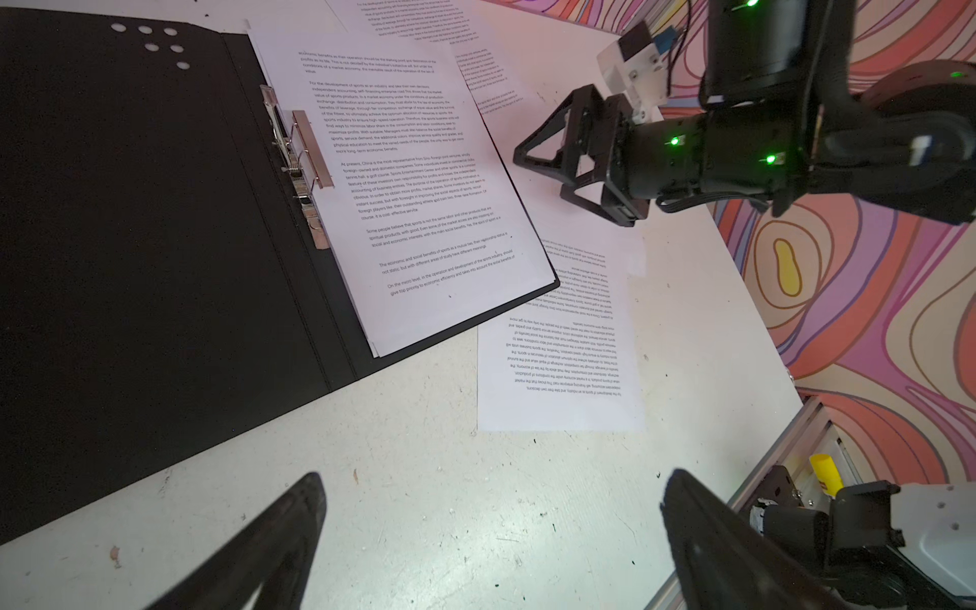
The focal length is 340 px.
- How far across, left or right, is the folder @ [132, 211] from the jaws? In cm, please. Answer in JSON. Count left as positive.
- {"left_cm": 23.7}
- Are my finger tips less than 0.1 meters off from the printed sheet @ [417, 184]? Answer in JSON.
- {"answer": false}
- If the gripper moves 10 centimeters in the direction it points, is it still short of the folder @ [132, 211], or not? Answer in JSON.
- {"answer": true}
